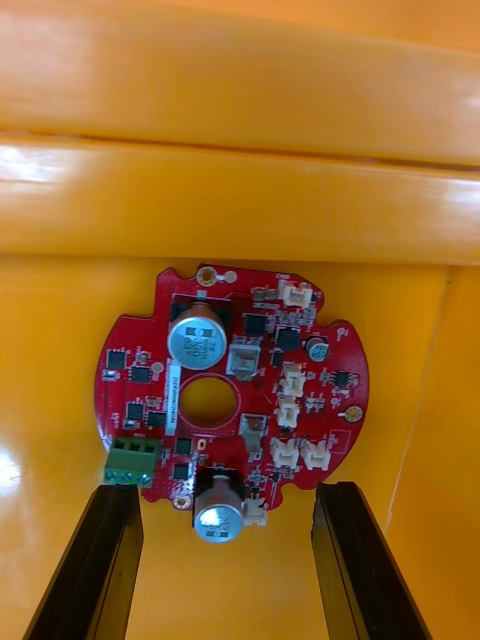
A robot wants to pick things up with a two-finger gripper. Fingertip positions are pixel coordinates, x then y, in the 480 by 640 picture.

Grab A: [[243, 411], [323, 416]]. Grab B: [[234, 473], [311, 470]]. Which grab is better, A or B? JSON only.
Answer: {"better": "A", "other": "misses"}

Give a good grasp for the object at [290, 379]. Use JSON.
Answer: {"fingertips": [[252, 392], [324, 396]]}

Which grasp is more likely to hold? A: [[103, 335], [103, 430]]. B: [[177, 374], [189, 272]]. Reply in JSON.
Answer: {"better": "B", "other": "misses"}

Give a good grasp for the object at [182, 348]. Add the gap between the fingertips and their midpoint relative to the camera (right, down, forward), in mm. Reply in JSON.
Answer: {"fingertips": [[197, 382], [204, 267]], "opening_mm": 36, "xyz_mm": [-9, 5, 118]}

